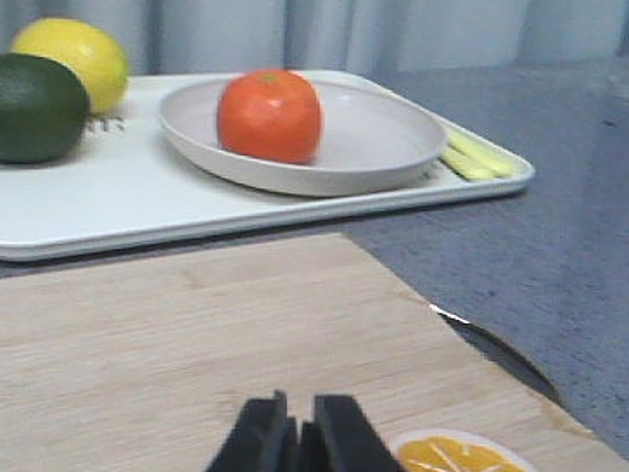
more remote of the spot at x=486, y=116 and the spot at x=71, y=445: the spot at x=486, y=116
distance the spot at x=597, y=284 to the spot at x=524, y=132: 0.274 m
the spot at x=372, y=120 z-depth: 0.658 m
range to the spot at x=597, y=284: 0.468 m
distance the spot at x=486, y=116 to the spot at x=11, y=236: 0.449 m
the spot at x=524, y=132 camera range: 0.717 m
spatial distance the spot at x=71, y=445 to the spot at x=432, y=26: 0.699 m
